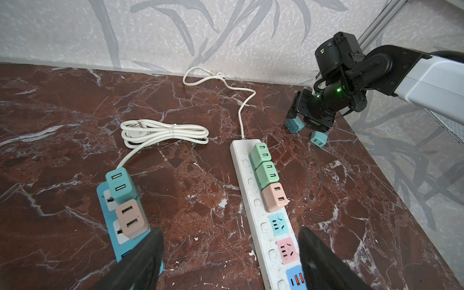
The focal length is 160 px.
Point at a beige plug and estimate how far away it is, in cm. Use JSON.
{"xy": [131, 215], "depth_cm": 21.8}
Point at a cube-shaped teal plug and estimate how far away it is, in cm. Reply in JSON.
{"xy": [123, 191], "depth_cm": 22.9}
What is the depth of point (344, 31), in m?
0.571
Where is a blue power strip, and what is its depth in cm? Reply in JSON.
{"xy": [121, 249], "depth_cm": 23.2}
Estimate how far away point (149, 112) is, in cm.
39.9
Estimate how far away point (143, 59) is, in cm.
46.8
